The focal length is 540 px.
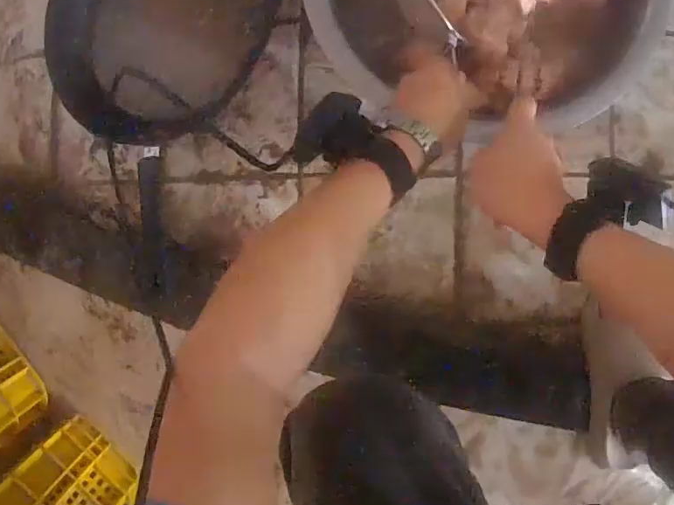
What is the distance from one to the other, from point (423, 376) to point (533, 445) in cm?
18.7

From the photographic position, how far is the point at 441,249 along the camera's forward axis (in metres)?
0.680

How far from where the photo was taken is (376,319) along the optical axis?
0.695 meters

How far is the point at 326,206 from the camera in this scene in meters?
0.351

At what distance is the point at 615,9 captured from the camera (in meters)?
0.553

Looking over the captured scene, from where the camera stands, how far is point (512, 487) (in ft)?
2.258

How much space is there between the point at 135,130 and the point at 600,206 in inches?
23.59

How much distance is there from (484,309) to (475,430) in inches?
6.75

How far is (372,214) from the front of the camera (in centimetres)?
38.3

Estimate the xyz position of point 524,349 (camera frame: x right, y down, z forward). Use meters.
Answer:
(0.247, 0.133, 0.682)

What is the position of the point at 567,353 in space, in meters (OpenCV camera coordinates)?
(0.309, 0.143, 0.675)

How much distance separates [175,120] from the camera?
2.121 ft

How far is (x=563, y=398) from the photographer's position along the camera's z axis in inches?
26.64

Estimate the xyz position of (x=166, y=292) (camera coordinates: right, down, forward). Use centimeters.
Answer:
(-24.2, 5.5, 72.3)

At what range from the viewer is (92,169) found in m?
0.726
